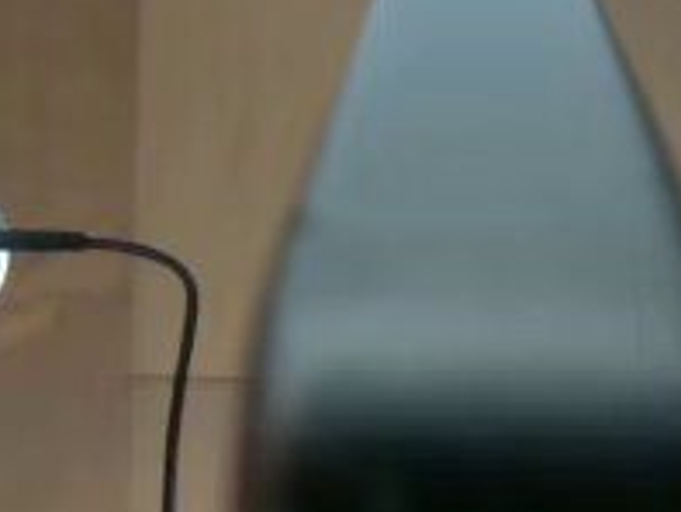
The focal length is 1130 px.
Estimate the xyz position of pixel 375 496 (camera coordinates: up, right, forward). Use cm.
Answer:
(-0.8, 0.1, 4.0)

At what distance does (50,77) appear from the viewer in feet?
2.255

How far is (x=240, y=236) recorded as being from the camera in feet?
2.851

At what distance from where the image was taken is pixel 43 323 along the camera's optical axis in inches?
27.34

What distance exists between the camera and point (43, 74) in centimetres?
67.4

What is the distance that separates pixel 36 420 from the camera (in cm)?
69.6

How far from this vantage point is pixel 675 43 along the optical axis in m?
0.811

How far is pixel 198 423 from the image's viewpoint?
0.884 m

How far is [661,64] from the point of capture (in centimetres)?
81.4

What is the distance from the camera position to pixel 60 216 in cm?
71.9

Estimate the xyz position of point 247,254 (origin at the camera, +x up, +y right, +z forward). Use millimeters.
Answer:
(3, -69, 870)

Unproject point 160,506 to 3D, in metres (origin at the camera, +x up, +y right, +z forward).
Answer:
(-0.189, -0.134, 0.889)
